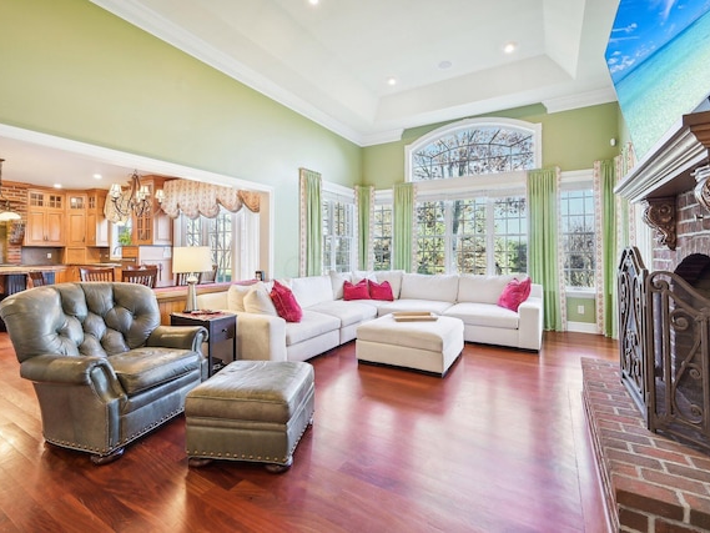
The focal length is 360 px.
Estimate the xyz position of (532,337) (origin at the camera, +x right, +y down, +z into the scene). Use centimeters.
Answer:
(202, 81, 406)

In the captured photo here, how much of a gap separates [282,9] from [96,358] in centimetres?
366

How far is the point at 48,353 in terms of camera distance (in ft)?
7.07

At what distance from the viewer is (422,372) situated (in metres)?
3.44

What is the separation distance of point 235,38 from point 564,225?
16.2ft

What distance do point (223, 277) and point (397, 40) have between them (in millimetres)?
4502

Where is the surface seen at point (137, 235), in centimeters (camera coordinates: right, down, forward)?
(-419, -60, 705)

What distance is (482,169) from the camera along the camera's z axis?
5869 millimetres

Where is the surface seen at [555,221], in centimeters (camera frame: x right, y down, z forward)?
(291, -65, 516)

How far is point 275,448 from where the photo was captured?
1903 millimetres

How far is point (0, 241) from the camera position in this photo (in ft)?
23.9

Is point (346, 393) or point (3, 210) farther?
point (3, 210)

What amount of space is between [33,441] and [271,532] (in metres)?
1.81

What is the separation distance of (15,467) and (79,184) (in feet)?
23.0

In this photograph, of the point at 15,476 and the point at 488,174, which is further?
the point at 488,174

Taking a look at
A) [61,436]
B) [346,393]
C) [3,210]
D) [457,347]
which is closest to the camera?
[61,436]

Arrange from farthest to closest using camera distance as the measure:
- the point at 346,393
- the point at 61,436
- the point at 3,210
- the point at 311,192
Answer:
1. the point at 3,210
2. the point at 311,192
3. the point at 346,393
4. the point at 61,436

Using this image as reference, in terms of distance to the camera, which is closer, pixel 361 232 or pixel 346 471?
pixel 346 471

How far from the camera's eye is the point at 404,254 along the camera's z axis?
633 cm

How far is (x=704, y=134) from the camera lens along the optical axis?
3.98 ft

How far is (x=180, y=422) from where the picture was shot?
252cm

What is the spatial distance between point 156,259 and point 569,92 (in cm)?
734

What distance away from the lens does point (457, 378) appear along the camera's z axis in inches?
130
